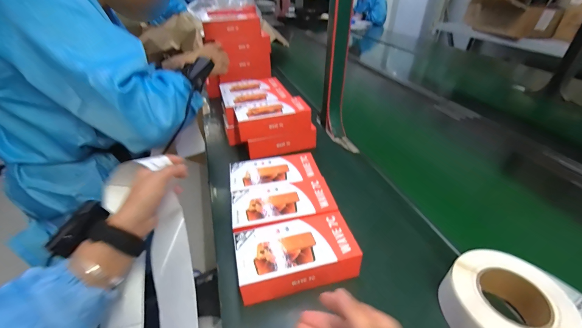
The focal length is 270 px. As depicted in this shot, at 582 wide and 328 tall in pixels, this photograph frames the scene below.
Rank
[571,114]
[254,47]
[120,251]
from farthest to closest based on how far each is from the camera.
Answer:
[571,114] > [254,47] > [120,251]

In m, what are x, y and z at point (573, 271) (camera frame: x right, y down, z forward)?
(0.771, 0.293, 0.741)

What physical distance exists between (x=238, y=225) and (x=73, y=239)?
21.3cm

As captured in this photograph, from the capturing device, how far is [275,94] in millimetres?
757

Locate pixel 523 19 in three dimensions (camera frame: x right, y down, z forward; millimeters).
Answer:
(1620, -1001, 1889)

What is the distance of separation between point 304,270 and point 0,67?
573 millimetres

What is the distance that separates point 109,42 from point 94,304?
36.5cm

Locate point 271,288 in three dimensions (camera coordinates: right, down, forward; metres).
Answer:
(-0.027, 0.177, 0.389)

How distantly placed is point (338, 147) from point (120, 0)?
0.609m

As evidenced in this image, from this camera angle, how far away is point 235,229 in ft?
1.448

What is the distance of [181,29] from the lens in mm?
1672

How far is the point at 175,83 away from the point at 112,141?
200mm

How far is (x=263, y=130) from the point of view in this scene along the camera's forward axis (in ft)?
2.172

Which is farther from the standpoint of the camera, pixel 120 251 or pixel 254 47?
pixel 254 47

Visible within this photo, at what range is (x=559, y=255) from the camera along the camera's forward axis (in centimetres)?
76.9

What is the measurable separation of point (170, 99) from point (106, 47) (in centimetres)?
11.3

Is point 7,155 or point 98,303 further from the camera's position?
point 7,155

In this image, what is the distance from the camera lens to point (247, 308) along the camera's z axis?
1.298 ft

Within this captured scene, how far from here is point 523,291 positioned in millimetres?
367

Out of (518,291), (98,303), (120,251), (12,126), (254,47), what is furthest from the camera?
(254,47)

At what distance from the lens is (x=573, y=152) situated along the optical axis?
1669 mm

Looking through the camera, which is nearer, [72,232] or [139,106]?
[72,232]

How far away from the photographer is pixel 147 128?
0.460 meters
